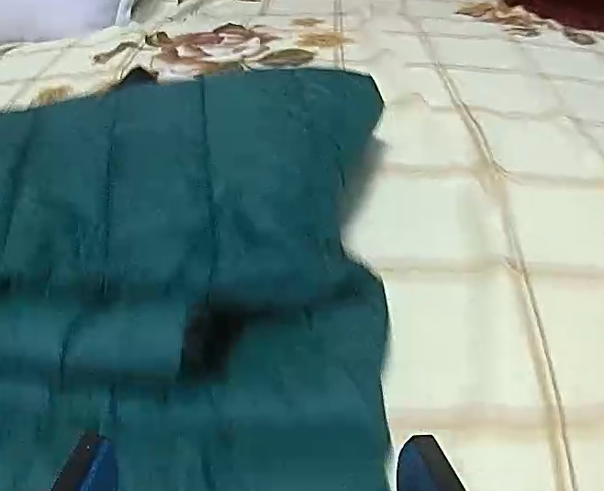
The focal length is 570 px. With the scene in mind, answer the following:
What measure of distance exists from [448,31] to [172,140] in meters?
0.449

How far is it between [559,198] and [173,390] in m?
0.278

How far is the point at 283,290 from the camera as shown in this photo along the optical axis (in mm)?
234

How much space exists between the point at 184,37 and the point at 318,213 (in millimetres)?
433

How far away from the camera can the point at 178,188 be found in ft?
0.819

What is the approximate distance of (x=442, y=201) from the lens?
13.64 inches

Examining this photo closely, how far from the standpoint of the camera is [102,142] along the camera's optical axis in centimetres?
27.1

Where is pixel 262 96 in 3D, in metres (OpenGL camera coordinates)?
(-0.020, 0.081, -0.299)

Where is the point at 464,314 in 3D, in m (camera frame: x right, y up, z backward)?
(0.082, -0.033, -0.274)

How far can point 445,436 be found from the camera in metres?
0.222

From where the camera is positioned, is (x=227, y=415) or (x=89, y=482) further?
(x=227, y=415)

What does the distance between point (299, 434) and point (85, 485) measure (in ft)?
0.414

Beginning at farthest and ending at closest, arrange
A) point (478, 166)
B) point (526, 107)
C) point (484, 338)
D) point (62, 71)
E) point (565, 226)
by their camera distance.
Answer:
point (62, 71), point (526, 107), point (478, 166), point (565, 226), point (484, 338)

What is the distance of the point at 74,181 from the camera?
25.0 cm

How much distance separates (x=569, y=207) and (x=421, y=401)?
191 millimetres

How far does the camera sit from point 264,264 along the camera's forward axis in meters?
0.233

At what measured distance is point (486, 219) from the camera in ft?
1.097

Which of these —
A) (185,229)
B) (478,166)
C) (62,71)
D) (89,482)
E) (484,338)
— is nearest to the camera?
(89,482)

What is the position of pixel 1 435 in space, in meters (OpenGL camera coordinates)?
(-0.119, -0.074, -0.193)

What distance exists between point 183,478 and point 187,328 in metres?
0.058

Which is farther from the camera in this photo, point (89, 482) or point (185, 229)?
point (185, 229)

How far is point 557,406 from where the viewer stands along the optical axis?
0.231 m

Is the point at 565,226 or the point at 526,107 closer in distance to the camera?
the point at 565,226
